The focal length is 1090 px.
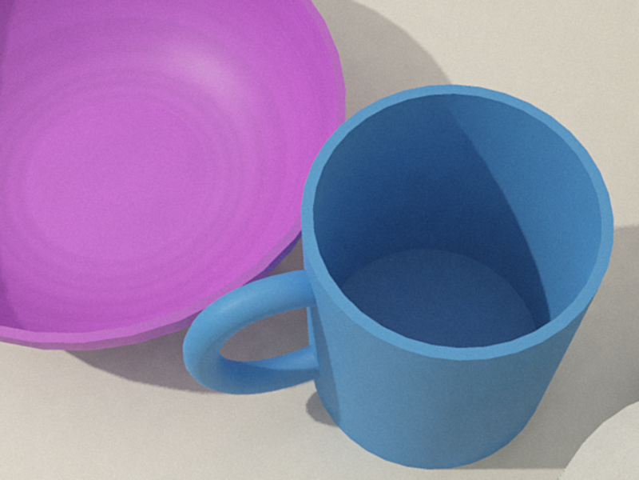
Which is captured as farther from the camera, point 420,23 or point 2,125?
point 420,23

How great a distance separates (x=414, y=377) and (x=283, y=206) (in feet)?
0.353

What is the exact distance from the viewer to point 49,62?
1.304ft

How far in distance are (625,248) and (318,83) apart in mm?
119

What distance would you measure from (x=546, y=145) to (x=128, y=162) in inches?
6.34

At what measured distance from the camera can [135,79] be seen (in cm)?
40.0

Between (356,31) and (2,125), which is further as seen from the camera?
(356,31)

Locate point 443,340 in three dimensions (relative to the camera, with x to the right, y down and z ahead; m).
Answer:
(0.040, 0.033, 0.353)

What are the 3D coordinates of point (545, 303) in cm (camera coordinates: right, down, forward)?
(7.0, 2.0, 33.7)

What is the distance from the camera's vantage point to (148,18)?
398 millimetres

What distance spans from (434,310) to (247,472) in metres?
0.080

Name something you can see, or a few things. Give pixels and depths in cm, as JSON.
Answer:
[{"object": "mug", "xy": [430, 265], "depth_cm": 36.5}]

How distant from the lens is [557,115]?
0.396 metres

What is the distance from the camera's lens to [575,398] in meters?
0.347

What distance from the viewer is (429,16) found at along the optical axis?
1.369 ft

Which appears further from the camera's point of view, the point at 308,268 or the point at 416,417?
the point at 416,417

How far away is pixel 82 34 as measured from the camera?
15.71 inches

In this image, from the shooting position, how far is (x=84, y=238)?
1.219 ft
